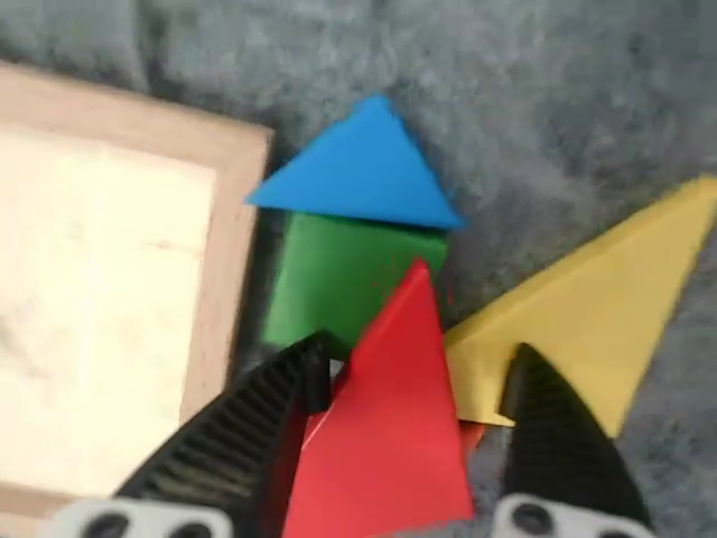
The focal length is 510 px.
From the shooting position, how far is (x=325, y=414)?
0.122 metres

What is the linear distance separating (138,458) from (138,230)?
6.7 centimetres

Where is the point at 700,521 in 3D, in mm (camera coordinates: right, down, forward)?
(99, 74, 143)

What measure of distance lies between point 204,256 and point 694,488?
14.4 cm

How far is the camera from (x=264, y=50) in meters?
0.102

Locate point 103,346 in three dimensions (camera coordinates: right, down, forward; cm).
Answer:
(-6.2, 2.1, 12.7)

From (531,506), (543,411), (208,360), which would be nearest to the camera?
(531,506)

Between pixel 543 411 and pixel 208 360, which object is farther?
pixel 208 360

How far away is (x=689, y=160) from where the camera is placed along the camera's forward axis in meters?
0.107

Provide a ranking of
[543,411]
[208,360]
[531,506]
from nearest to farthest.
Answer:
1. [531,506]
2. [543,411]
3. [208,360]

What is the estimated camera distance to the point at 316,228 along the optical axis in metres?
0.109

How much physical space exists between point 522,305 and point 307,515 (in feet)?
0.256

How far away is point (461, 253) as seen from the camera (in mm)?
117

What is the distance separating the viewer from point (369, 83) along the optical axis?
0.104 meters

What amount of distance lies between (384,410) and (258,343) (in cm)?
3.6

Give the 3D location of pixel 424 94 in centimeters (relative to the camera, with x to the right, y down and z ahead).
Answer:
(1.4, -3.4, 10.4)

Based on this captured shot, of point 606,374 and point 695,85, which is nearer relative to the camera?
point 695,85

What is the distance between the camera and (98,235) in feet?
0.380

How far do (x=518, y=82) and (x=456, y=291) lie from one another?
4.8 cm

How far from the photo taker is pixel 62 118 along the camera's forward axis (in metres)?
0.098

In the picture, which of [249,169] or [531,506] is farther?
[249,169]

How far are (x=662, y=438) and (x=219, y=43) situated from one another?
0.144 meters

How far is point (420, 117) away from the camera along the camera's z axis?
0.106 meters
